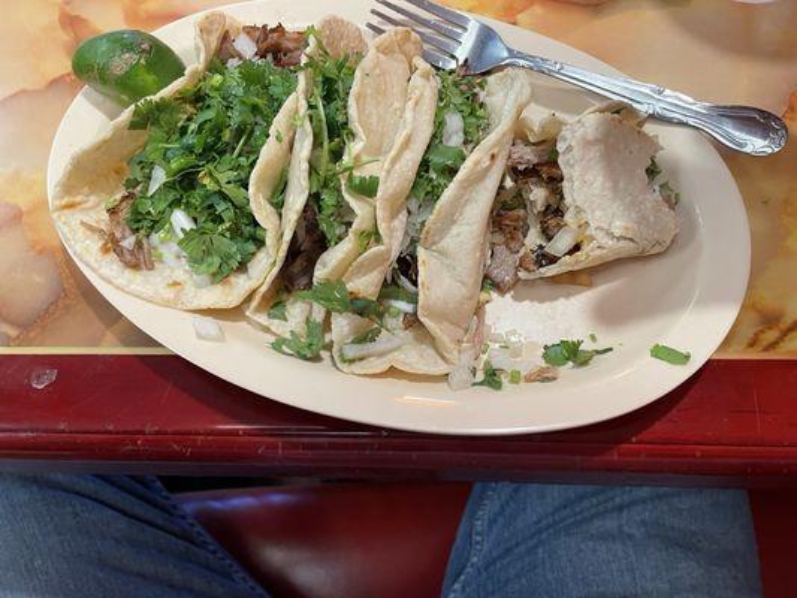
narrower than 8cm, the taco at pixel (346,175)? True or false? True
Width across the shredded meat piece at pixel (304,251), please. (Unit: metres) ~0.013m
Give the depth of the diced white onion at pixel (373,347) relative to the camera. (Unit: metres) ~0.495m
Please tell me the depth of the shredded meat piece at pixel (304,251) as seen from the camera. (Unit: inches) ~20.5in
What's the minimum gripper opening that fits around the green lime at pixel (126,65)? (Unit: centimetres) ~3.3cm
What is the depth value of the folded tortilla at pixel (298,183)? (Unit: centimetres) ~50.1cm
